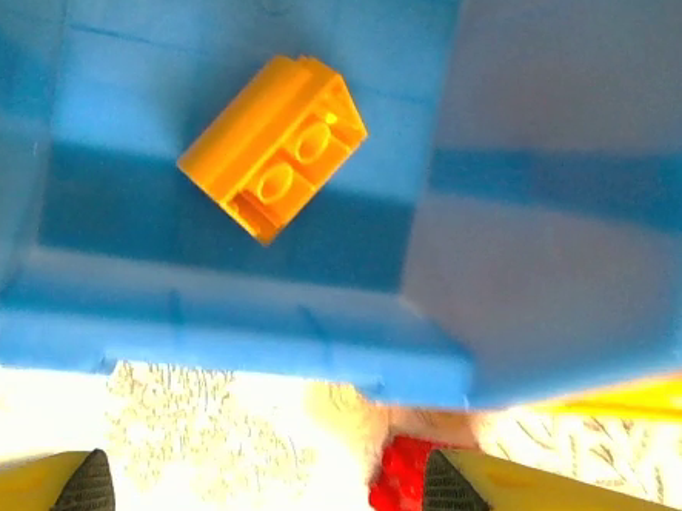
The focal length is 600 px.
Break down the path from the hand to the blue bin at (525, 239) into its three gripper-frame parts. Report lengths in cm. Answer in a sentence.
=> The gripper-frame move from the fingertips to the blue bin is 7 cm right, 1 cm up and 7 cm forward.
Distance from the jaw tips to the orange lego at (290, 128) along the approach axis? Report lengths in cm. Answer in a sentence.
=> Only counting the approach direction, the orange lego at (290, 128) is forward of the fingertip plane by 9 cm.
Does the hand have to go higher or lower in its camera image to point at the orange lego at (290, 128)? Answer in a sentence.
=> Pointing the TCP at the orange lego at (290, 128) means moving it in the image up.
